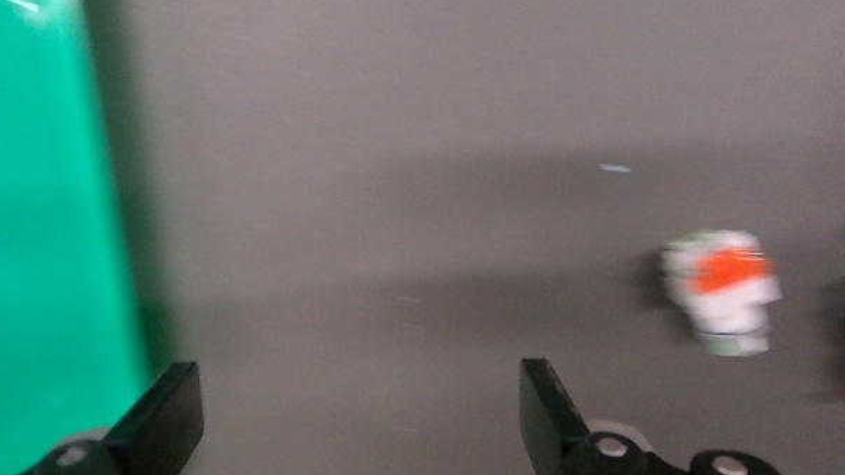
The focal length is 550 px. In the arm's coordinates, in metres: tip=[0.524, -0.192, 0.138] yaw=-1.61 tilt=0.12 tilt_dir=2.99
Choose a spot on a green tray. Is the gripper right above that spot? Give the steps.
Green tray: at (43, 347)
Where the gripper would land: (382, 247)
Offset right in the picture ≈ -0.202 m
Offset up in the picture ≈ -0.060 m
Picture right, in the arm's axes = (cos(yaw), sin(yaw)) = (cos(-1.61), sin(-1.61)) = (-0.039, -0.999)
Picture up, in the arm's axes = (-sin(yaw), cos(yaw)) = (0.999, -0.039)
Move = offset right · picture right + offset up · picture up = -0.202 · (-0.039, -0.999) + (-0.060) · (0.999, -0.039) = (-0.052, 0.204) m
Target = tip + move = (0.524, -0.192) + (-0.052, 0.204) = (0.472, 0.012) m
Length of the move = √((-0.052)² + 0.204²) = 0.211 m
Lined up (within 0.02 m)? 0.211 ≥ 0.02, so no
